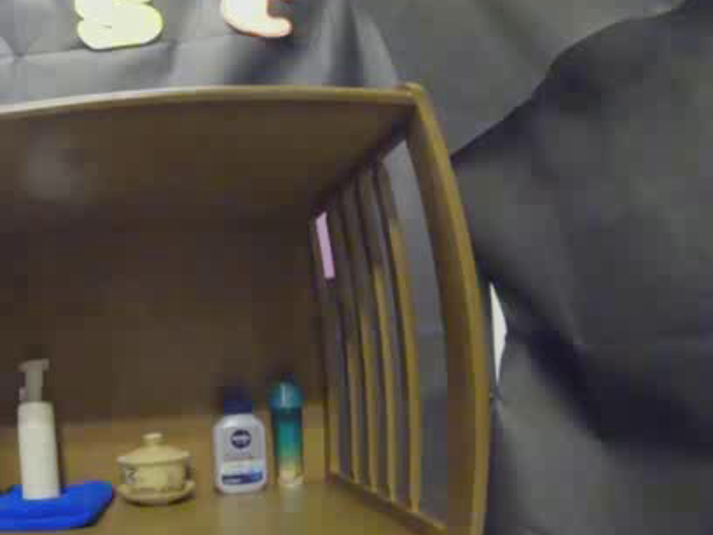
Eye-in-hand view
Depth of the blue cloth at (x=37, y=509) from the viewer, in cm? 41.6 cm.
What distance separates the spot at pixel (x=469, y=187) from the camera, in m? 1.106 m.
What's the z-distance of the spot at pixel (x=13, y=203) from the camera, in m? 0.469 m.
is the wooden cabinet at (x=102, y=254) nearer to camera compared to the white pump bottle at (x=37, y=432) Nope.
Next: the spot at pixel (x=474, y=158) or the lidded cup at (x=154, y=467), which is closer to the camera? The lidded cup at (x=154, y=467).
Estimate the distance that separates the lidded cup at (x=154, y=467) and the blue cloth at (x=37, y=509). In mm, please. 135 mm.
